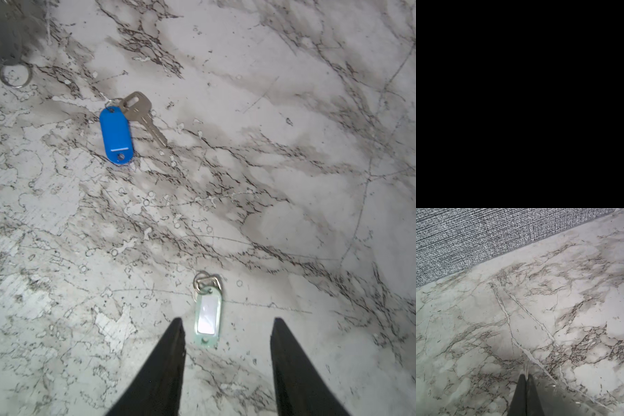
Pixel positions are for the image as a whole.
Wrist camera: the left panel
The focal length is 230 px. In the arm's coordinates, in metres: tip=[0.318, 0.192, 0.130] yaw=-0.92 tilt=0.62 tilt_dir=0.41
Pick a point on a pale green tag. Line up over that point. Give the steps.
Pale green tag: at (209, 316)
Where the gripper would land: (205, 278)
Offset right in the picture ≈ 0.003 m
Offset up in the picture ≈ -0.030 m
Picture right, in the arm's axes = (cos(yaw), sin(yaw)) = (cos(-0.92), sin(-0.92)) = (0.606, -0.796)
Picture up, in the arm's axes = (-sin(yaw), cos(yaw)) = (0.796, 0.606)
Move = offset right · picture right + offset up · picture up = 0.003 · (0.606, -0.796) + (-0.030) · (0.796, 0.606) = (-0.022, -0.021) m
New position = tip + move = (0.318, 0.192) + (-0.022, -0.021) = (0.296, 0.171) m
Length of the move = √((-0.022)² + (-0.021)²) = 0.030 m
Lined up to begin with (within 0.02 m)? 0.030 ≥ 0.02, so no
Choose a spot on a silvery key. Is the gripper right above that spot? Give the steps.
Silvery key: at (142, 116)
Where the gripper would land: (205, 278)
Offset right in the picture ≈ -0.060 m
Offset up in the picture ≈ 0.135 m
Picture right, in the arm's axes = (cos(yaw), sin(yaw)) = (cos(-0.92), sin(-0.92)) = (0.606, -0.796)
Picture up, in the arm's axes = (-sin(yaw), cos(yaw)) = (0.796, 0.606)
Move = offset right · picture right + offset up · picture up = -0.060 · (0.606, -0.796) + 0.135 · (0.796, 0.606) = (0.071, 0.130) m
New position = tip + move = (0.318, 0.192) + (0.071, 0.130) = (0.389, 0.322) m
Length of the move = √(0.071² + 0.130²) = 0.148 m
Lined up (within 0.02 m)? 0.148 ≥ 0.02, so no
